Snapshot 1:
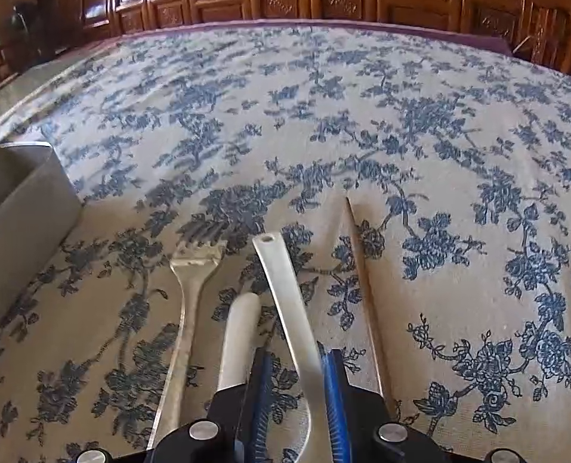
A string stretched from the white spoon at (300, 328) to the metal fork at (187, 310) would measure 58 millimetres.
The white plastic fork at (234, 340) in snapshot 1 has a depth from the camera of 151 millimetres.
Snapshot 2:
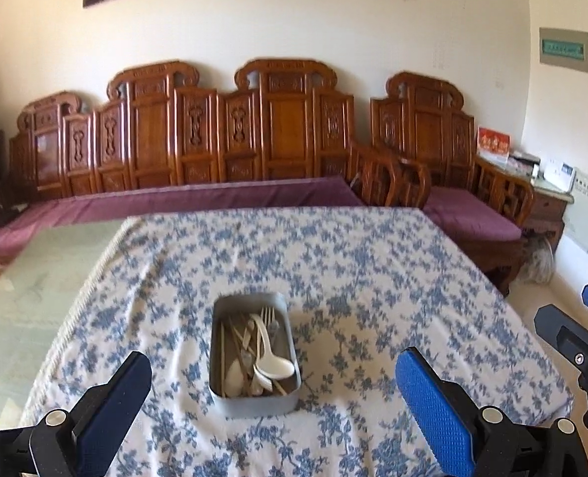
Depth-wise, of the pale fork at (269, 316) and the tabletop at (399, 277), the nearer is the pale fork.
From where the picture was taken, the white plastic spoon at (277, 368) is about 407 millimetres away.
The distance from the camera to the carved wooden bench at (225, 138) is 1481 millimetres.
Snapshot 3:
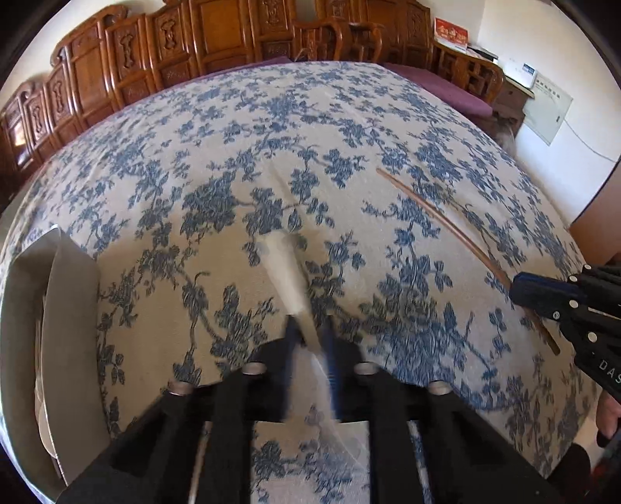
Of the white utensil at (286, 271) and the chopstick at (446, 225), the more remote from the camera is the chopstick.
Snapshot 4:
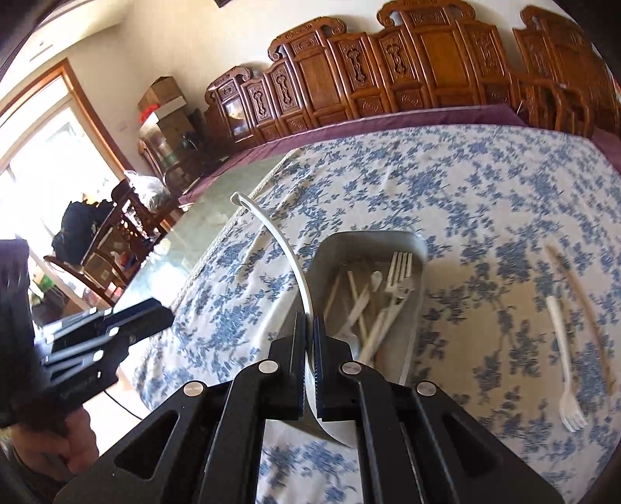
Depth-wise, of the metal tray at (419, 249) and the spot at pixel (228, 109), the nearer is the metal tray at (419, 249).
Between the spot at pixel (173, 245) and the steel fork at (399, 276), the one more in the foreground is the steel fork at (399, 276).
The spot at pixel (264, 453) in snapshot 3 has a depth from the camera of 94 millimetres.
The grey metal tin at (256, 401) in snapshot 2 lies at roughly 342 millimetres from the camera.
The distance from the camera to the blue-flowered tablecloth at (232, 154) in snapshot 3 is 211 millimetres.
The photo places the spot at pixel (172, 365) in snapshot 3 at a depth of 116 millimetres.
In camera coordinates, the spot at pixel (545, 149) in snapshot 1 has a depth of 256 millimetres.
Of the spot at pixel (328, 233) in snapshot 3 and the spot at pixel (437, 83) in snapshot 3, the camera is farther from the spot at pixel (437, 83) in snapshot 3.
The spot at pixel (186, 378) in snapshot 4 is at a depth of 288 millimetres.
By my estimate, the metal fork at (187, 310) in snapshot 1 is 171 millimetres from the camera.
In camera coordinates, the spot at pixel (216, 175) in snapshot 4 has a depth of 1436 millimetres.
